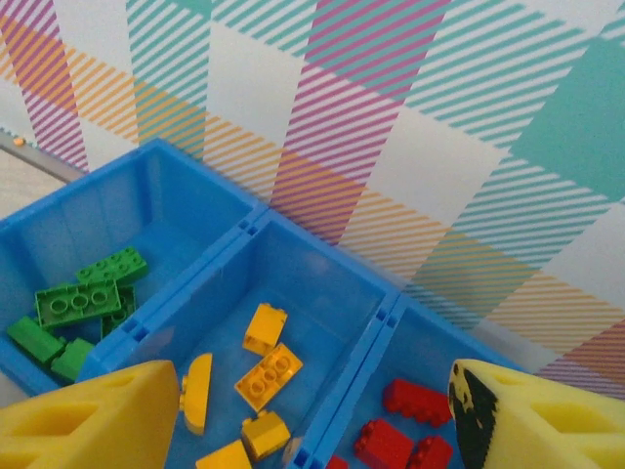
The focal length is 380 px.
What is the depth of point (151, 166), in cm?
41.8
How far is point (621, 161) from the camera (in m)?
0.265
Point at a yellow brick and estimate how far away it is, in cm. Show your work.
Position in the image: (264, 332)
Endpoints: (255, 351), (273, 307)
Span in the image = √((273 − 255)² + (351 − 307)²) = 48 px
True span ≈ 4.9 cm
Depth = focal length × true span ÷ span in the image = 380 × 4.9 ÷ 48 = 38.8 cm
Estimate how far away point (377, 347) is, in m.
0.317
